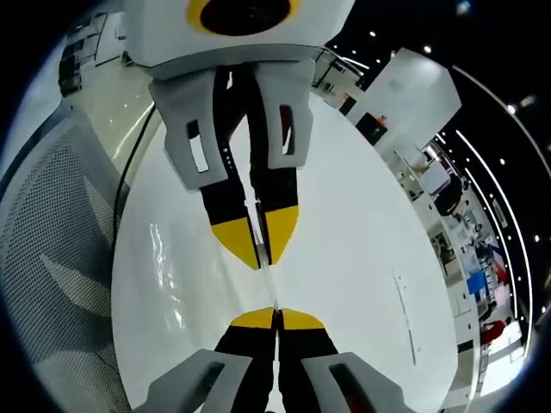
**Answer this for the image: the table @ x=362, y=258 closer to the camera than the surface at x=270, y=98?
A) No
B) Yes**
A)

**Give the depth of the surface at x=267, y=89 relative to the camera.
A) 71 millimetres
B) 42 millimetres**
A)

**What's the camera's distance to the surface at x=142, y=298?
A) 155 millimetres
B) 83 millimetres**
A)

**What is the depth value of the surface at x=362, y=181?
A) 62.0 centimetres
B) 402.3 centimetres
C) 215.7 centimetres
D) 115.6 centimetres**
A)

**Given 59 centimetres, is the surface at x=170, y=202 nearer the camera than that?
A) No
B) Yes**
B)

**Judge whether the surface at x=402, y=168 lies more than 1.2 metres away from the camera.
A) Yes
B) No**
A)

